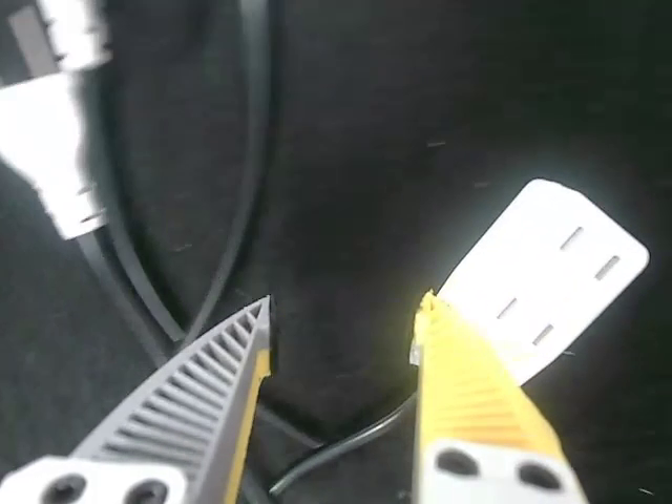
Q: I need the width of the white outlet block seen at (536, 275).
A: about 4.2 centimeters
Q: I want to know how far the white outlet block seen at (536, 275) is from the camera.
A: about 12.8 centimeters
